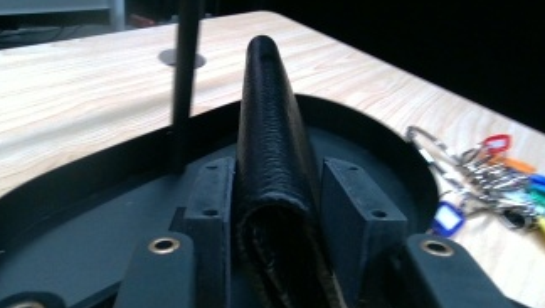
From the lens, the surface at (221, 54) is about 419 mm away.
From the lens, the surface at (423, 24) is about 941 mm away.
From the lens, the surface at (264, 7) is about 1343 mm away.
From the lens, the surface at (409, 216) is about 258 mm away.
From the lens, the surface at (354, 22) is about 1092 mm away.
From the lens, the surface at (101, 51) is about 361 mm away.
